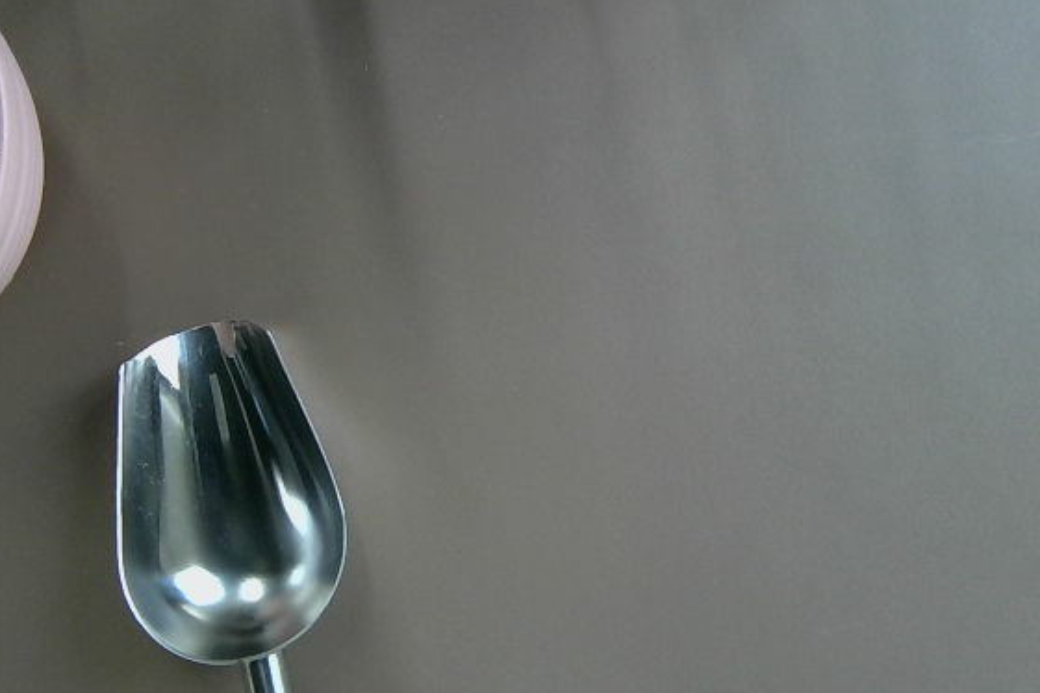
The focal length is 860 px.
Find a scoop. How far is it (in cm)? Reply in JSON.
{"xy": [230, 501], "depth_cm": 37.5}
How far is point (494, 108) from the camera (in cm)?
40.2
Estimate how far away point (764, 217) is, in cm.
39.9
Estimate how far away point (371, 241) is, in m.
0.402
